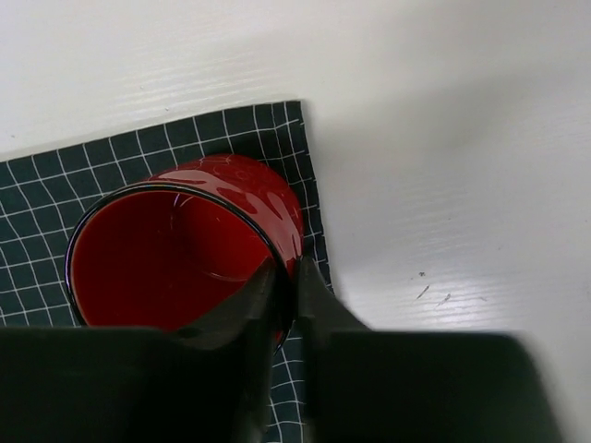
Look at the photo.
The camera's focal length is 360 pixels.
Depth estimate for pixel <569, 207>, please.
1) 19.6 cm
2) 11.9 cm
1) 19.6 cm
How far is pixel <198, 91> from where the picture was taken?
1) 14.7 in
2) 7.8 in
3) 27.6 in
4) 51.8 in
2) 7.8 in
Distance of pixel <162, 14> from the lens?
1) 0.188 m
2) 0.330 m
1) 0.188 m
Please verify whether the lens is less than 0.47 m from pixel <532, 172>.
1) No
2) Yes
2) Yes
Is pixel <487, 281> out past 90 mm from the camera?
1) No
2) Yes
2) Yes
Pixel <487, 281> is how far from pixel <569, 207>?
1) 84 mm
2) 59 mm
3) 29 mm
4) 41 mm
2) 59 mm
